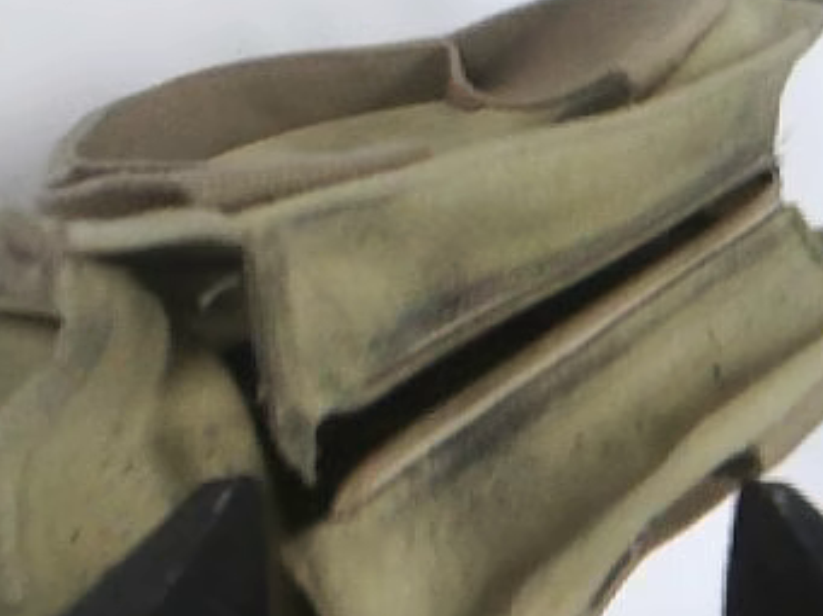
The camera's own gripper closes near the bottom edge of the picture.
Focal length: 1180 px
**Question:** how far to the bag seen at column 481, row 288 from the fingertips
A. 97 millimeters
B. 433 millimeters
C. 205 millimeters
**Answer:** A.

